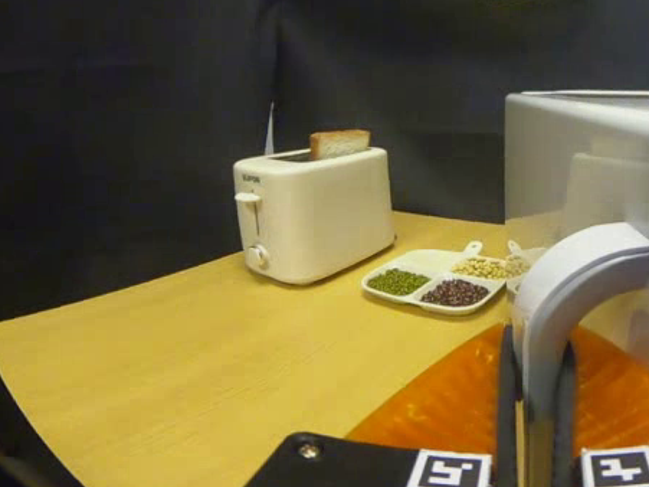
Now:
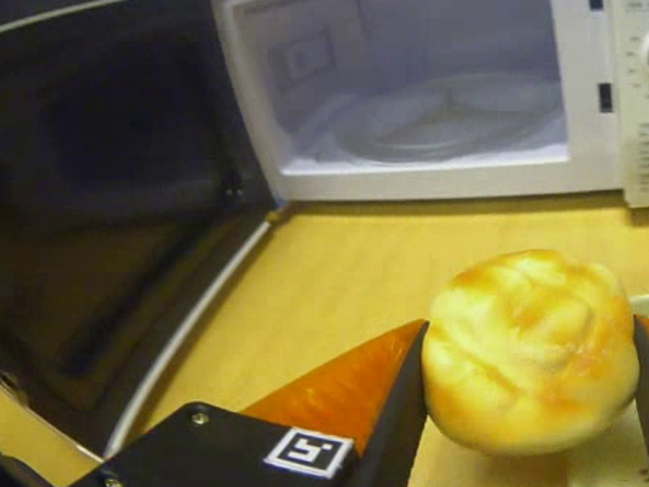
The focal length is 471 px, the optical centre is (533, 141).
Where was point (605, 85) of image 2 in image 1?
out of view
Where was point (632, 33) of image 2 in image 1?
out of view
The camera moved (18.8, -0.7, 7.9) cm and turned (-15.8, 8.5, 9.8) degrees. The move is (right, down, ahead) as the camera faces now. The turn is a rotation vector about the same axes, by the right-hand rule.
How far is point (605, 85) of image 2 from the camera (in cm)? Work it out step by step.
Same point in image 1: out of view, so can't triangulate
Depth by eye ≈ 30.2 cm
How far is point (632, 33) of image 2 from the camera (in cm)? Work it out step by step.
Same point in image 1: out of view, so can't triangulate
Depth by eye ≈ 26.8 cm
